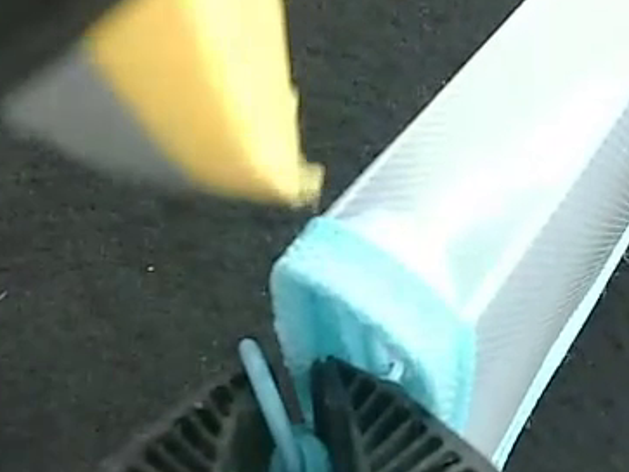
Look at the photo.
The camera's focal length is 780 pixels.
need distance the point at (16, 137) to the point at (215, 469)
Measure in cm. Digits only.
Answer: 13
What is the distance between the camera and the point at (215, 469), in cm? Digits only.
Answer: 10
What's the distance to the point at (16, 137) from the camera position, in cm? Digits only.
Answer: 20
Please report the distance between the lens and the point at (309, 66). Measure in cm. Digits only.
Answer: 24
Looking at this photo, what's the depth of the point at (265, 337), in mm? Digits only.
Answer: 200
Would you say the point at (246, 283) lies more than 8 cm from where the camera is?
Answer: Yep
